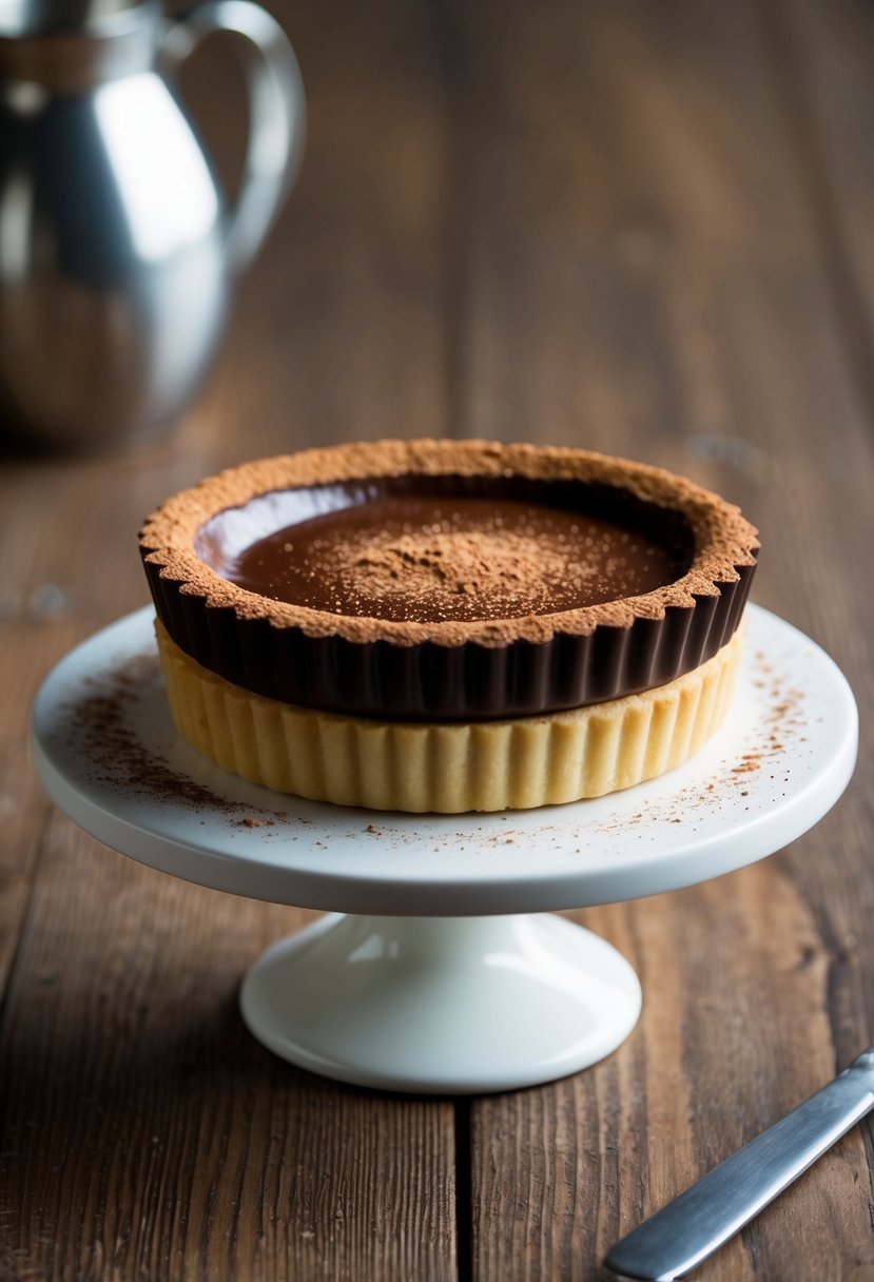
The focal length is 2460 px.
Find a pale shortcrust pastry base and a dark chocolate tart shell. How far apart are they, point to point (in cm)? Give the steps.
Pale shortcrust pastry base: pixel (447, 745), depth ≈ 46.1 cm
Dark chocolate tart shell: pixel (452, 646), depth ≈ 44.9 cm
Gap in the image plane ≈ 1.9 cm
Depth gap = 46.1 - 44.9 = 1.2 cm
Total distance = sqrt(gap in the image plane^2 + depth gap^2) = sqrt(1.9^2 + 1.2^2) = 2.2 cm
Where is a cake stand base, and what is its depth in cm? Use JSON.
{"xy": [444, 1002], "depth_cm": 51.1}
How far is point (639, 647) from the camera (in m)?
0.47
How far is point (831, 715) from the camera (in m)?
0.50
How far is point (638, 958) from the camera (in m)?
0.55
